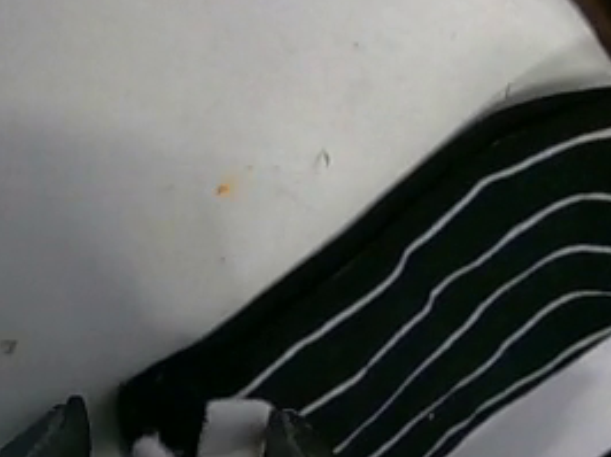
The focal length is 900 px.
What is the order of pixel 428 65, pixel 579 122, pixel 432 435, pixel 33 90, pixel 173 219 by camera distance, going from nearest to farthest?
1. pixel 33 90
2. pixel 173 219
3. pixel 428 65
4. pixel 579 122
5. pixel 432 435

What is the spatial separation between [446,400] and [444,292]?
1.33 inches

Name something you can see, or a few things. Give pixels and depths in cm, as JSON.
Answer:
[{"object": "sock", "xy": [465, 290], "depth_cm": 19.6}]

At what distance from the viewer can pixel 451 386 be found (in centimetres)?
21.1

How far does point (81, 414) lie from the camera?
137 millimetres

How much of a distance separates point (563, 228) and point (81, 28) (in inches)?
4.82

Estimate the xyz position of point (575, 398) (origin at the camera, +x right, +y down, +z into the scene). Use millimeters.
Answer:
(82, 52, 280)

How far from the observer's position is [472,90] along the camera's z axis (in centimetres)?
18.3

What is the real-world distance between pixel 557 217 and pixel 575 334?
0.04m

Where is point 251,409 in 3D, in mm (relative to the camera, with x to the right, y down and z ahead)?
(-10, 33, 160)

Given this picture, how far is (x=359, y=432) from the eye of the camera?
0.19m

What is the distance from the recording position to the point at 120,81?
0.422ft

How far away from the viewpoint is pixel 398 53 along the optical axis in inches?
6.49

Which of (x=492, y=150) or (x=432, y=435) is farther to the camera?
(x=432, y=435)

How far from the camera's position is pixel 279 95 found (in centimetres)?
15.0

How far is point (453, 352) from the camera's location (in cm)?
20.5

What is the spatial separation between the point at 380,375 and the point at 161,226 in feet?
0.22

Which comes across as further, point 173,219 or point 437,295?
point 437,295
